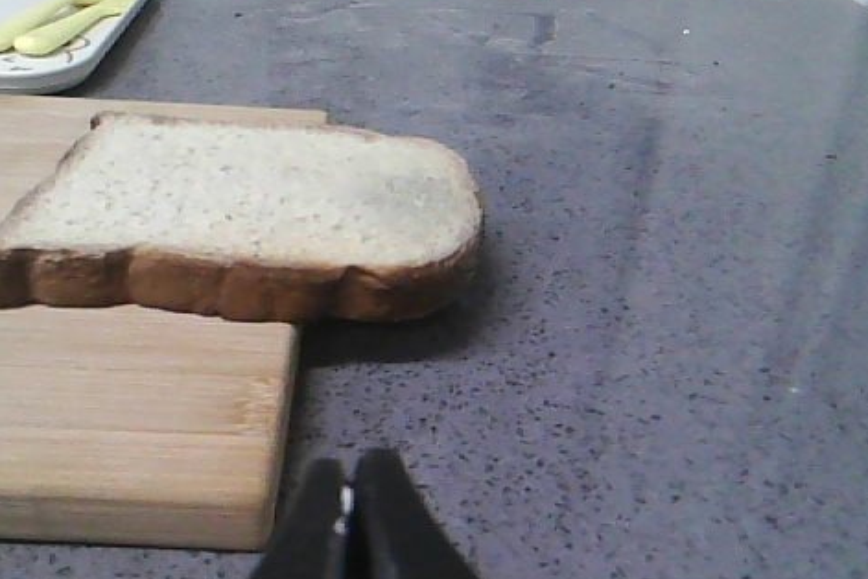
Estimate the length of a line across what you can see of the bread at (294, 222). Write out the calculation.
Actual span ≈ 13.4 cm
Opposite edges: (16, 208), (480, 232)
Apparent span = √((480 − 16)² + (232 − 208)²) = 465 px
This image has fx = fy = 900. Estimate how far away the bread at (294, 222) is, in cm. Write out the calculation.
Distance from the camera = focal length × actual span ÷ apparent span = 900 × 13.4 ÷ 465 = 25.9 cm
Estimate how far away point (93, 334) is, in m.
0.24
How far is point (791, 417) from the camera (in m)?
0.24
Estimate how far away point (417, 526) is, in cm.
9.2
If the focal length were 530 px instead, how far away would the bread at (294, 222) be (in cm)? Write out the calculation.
Distance from the camera = focal length × actual span ÷ apparent span = 530 × 13.4 ÷ 465 = 15.3 cm
